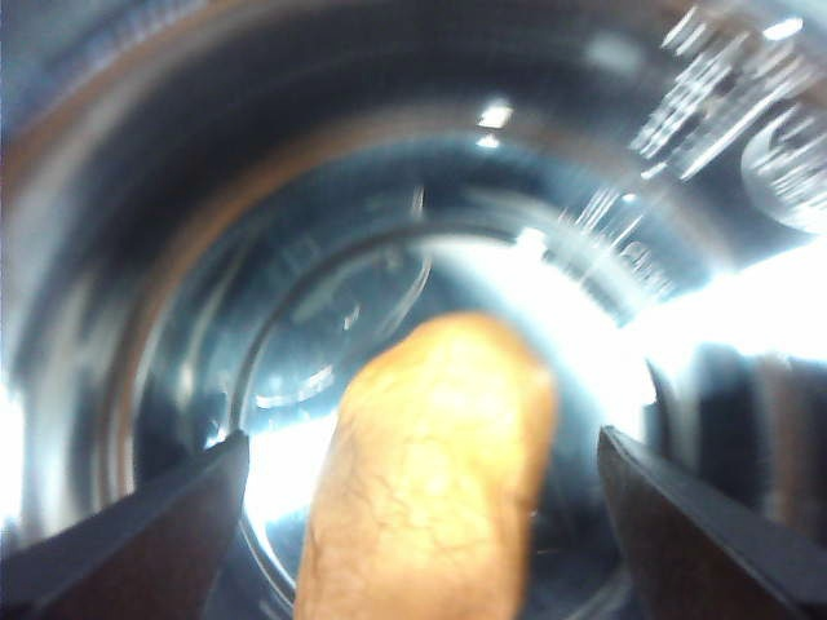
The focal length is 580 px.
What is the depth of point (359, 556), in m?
0.111
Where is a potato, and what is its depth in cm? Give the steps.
Location: (427, 497)
Edges: (327, 454), (538, 494)
Span in pixels = √((538 - 327)² + (494 - 454)²) = 215 px
Actual span ≈ 4.3 cm
Depth = focal length · actual span / span in pixels = 580 · 4.3 / 215 = 11.6 cm
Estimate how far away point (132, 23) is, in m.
0.115
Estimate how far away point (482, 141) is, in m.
0.167
